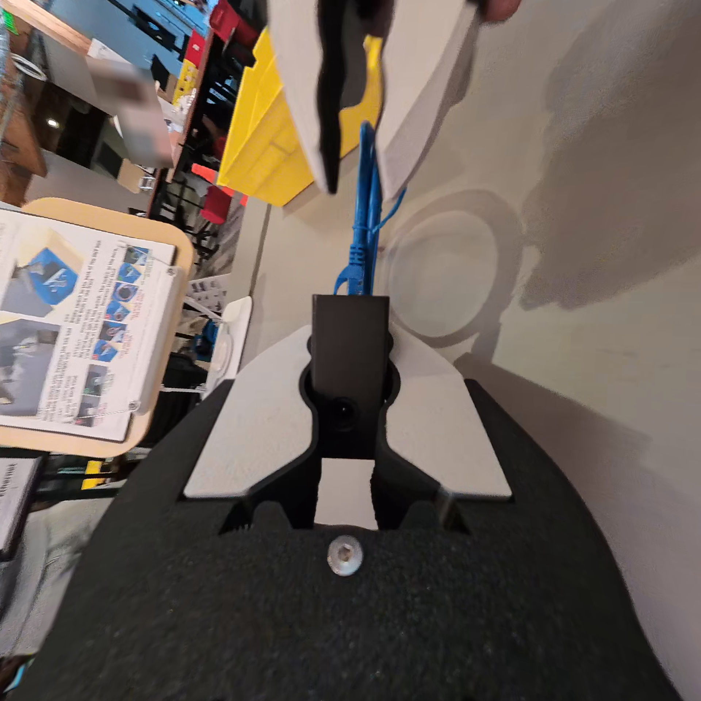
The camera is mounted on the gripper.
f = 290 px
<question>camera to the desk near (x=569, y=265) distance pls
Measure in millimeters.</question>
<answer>154 mm</answer>
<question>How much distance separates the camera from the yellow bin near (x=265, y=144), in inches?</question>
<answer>14.2 in</answer>
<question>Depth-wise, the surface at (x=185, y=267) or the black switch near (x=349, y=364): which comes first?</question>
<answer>the black switch near (x=349, y=364)</answer>
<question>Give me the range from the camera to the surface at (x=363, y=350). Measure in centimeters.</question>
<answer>9.0 cm</answer>
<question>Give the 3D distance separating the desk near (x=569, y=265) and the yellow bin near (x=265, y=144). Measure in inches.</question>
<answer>14.4 in</answer>
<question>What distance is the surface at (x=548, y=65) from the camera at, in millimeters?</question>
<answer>186 mm</answer>
